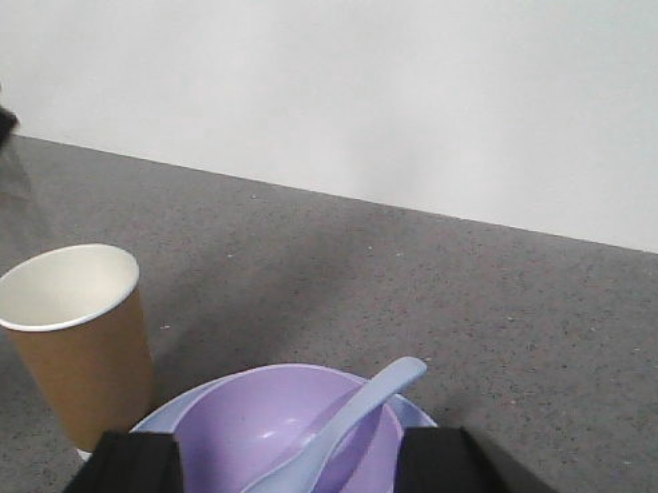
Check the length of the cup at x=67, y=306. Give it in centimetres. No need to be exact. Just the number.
12
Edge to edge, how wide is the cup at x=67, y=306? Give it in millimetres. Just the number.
75
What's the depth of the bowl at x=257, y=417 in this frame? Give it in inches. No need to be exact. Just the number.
17
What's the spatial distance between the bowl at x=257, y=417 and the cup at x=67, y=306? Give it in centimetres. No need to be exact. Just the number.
15
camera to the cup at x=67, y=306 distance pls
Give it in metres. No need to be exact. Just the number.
0.44
